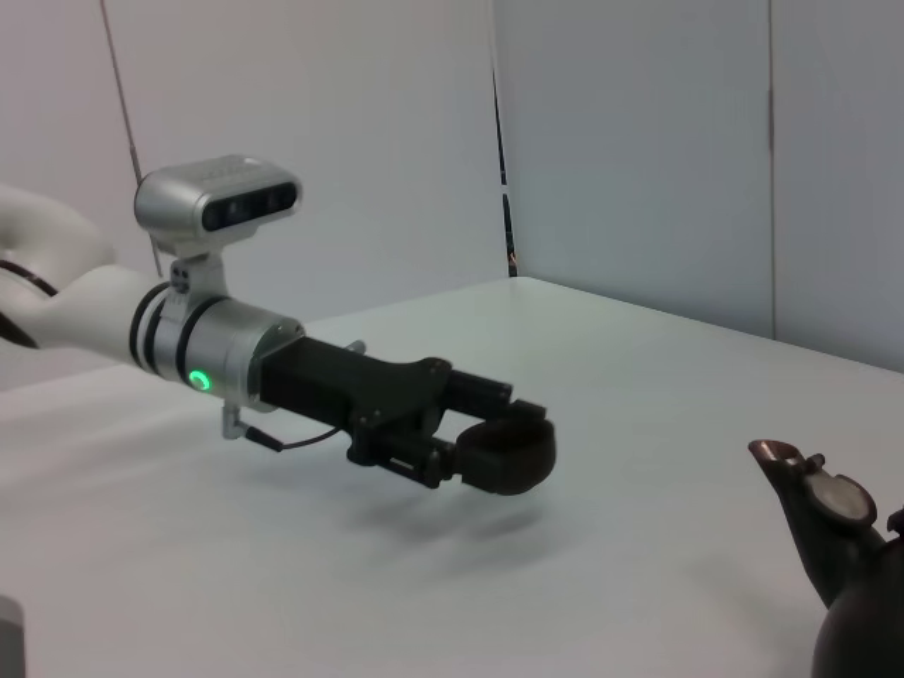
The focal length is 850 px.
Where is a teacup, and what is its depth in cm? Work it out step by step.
Location: (506, 455)
Endpoints: (502, 419), (508, 494)
Span in pixels = sqrt((508 - 502)^2 + (494 - 419)^2) = 75 px
Real span ≈ 4.0 cm
Distance = focal length * real span / span in pixels = 850 * 4.0 / 75 = 45.3 cm
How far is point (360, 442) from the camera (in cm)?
42.8
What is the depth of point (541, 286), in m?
0.997
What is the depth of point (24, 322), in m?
0.500
